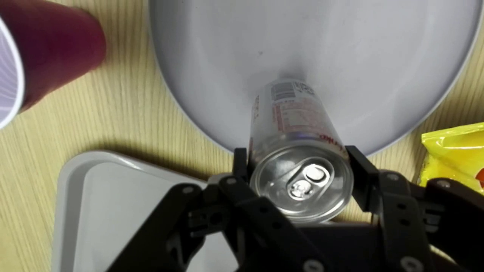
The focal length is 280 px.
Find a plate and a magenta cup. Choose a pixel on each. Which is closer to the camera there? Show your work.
Plate: pixel (377, 51), depth ~ 23.6 cm
Magenta cup: pixel (53, 40), depth ~ 17.3 cm
Comparison: 17.3 < 23.6
Answer: magenta cup
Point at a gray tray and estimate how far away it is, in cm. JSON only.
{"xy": [113, 187], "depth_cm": 30.3}
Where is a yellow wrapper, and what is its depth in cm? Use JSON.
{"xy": [454, 144], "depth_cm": 23.2}
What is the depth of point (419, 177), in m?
0.272
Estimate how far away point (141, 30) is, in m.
0.250
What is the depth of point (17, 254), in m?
0.342
